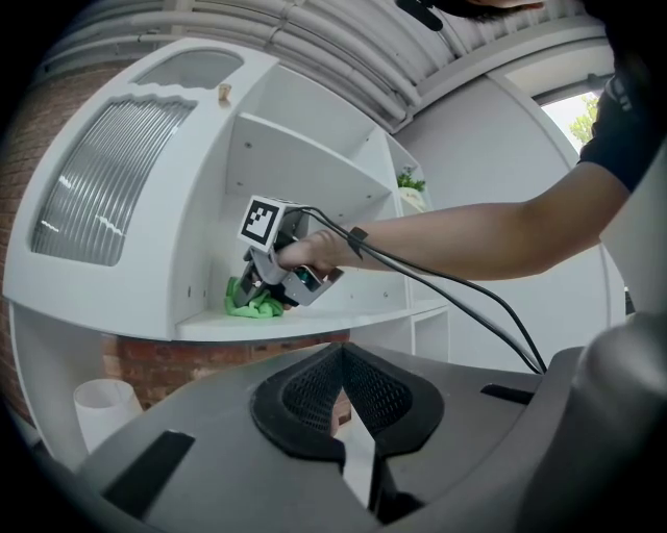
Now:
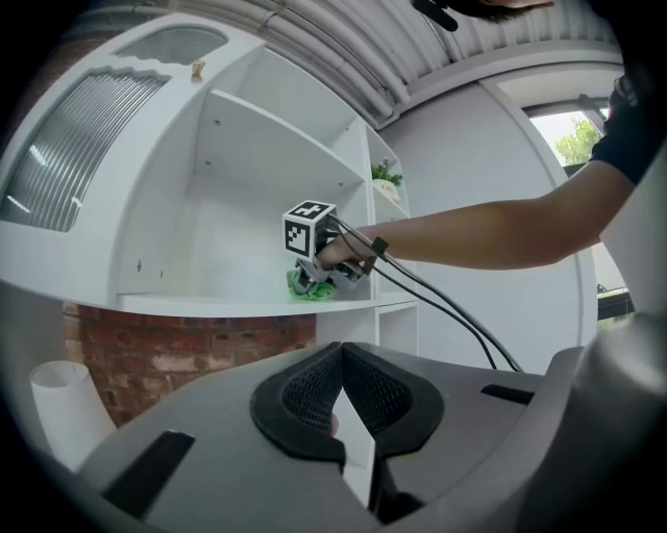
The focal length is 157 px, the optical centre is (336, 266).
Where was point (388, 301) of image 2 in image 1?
[421, 308]
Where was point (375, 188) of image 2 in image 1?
[402, 198]
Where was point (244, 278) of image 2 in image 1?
hidden
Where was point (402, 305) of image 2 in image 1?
[434, 311]
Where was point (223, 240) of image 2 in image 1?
hidden
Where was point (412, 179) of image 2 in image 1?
[432, 182]
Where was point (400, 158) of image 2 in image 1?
[420, 163]
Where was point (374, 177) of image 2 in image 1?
[399, 186]
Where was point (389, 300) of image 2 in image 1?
[422, 307]
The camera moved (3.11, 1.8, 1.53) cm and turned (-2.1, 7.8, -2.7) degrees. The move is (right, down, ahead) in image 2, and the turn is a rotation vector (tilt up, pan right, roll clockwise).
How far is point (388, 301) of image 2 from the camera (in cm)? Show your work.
In image 1: (421, 308)
Lens distortion: too large to triangulate
Estimated depth ~ 37.5 cm
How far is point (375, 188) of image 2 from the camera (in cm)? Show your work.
In image 1: (402, 198)
Lens distortion: small
Corrected for the turn = (402, 198) rotated by (2.1, -7.8, 2.7) degrees = (382, 197)
Parallax in y = 197 - 188 = 9 px, too small to triangulate
Estimated depth ~ 41.4 cm
